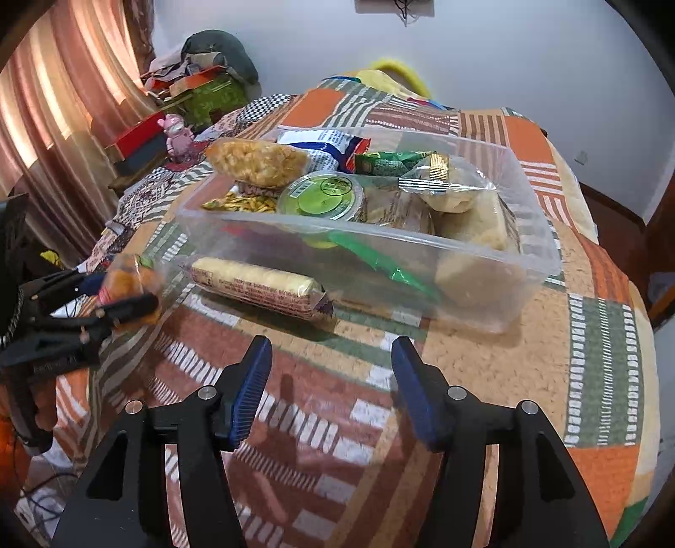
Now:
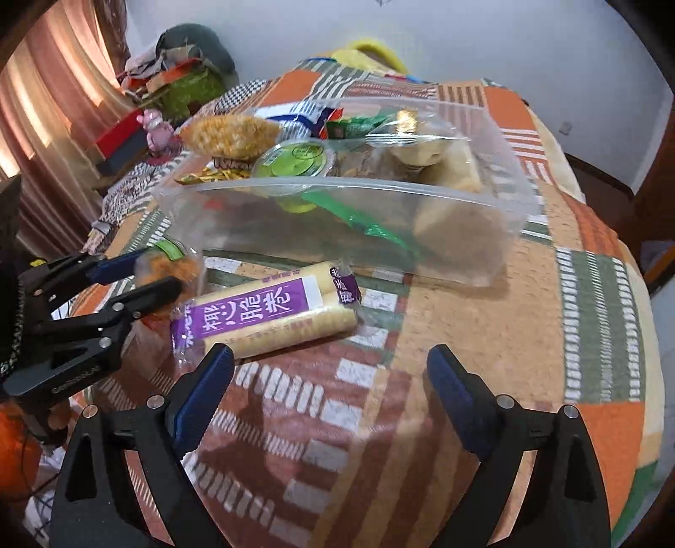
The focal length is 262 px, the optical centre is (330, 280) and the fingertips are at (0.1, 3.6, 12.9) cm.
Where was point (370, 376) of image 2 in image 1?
[383, 418]
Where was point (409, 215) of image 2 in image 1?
[436, 266]
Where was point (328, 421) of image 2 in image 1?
[340, 457]
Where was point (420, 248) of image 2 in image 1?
[440, 294]
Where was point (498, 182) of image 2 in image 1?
[518, 225]
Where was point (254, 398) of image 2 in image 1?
[269, 430]
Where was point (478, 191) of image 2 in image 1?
[502, 244]
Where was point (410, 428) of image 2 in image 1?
[417, 467]
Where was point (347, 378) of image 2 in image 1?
[361, 418]
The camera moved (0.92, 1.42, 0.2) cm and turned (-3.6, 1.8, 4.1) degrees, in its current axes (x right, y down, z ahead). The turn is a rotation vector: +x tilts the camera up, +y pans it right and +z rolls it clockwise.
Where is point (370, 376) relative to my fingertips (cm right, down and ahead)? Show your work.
Match in image 1: (383, 418)
Lens distortion: too large to triangulate
Depth by eye ≈ 13.1 cm
Right of the camera ≈ 2.1 cm
Down from the camera ≈ 5.1 cm
From the fingertips = (right, down, depth) - fingertips = (2.1, 5.1, 13.1) - (0.1, 3.6, 12.9) = (2.0, 1.5, 0.2) cm
Between the fingers? maybe
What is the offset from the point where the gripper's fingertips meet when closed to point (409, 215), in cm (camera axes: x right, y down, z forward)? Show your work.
Match in image 1: (436, 266)
Lens distortion: too large to triangulate
Depth by eye ≈ 12.6 cm
Right of the camera ≈ 4.1 cm
Down from the camera ≈ -3.3 cm
From the fingertips = (right, down, depth) - fingertips = (4.1, -3.3, 12.6) - (0.1, 3.6, 12.9) = (4.0, -6.9, -0.3) cm
Between the fingers? no
